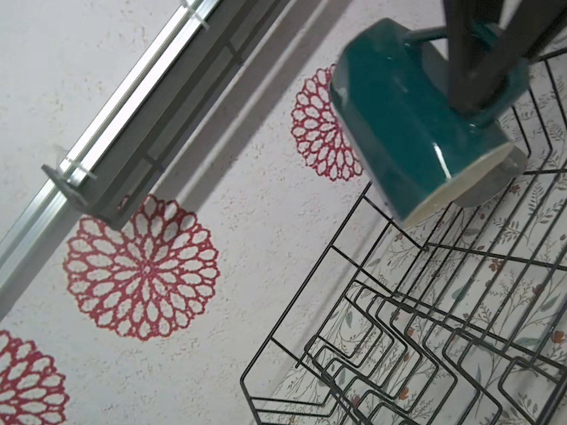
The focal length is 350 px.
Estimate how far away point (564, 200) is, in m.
0.375
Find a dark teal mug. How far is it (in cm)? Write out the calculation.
Pixel: (429, 151)
Endpoints: (386, 18), (484, 177)
Size in pixels = sqrt((484 - 386)**2 + (177 - 18)**2) = 187 px
Actual size ~ 10.2 cm
Depth = focal length * actual size / size in pixels = 350 * 10.2 / 187 = 19.1 cm
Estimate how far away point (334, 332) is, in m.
0.565
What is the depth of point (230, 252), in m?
0.546
